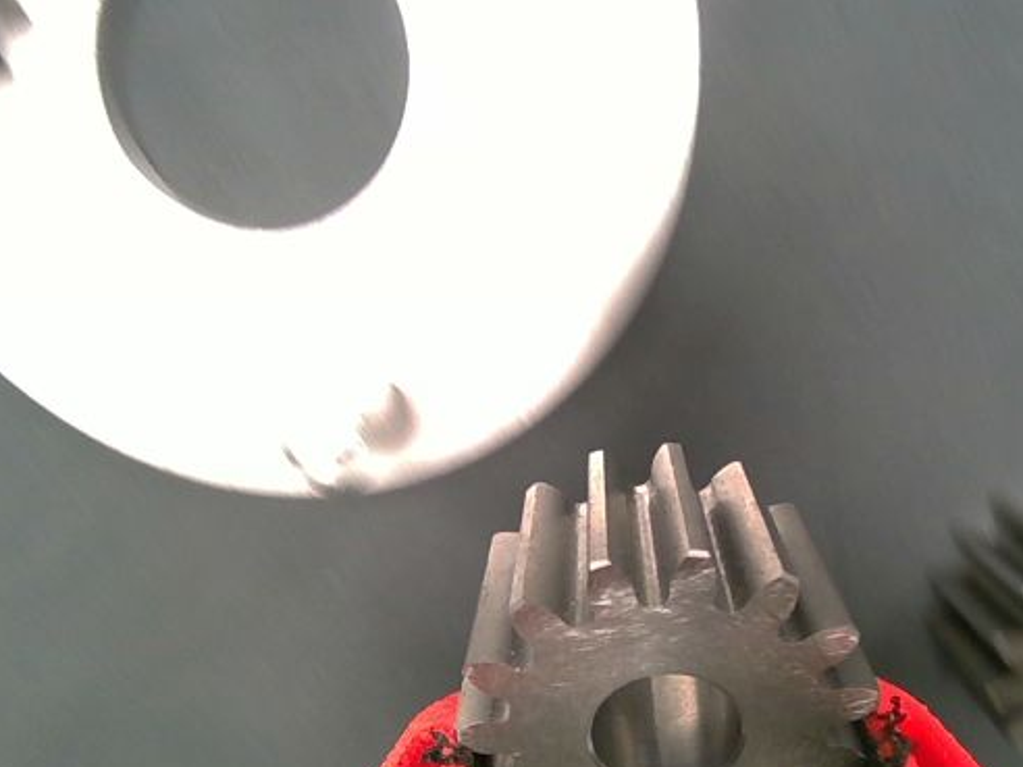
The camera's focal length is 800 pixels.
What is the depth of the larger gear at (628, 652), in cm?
7.9
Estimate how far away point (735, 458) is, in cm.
15.5
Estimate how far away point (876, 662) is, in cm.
17.3
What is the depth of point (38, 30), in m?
0.119
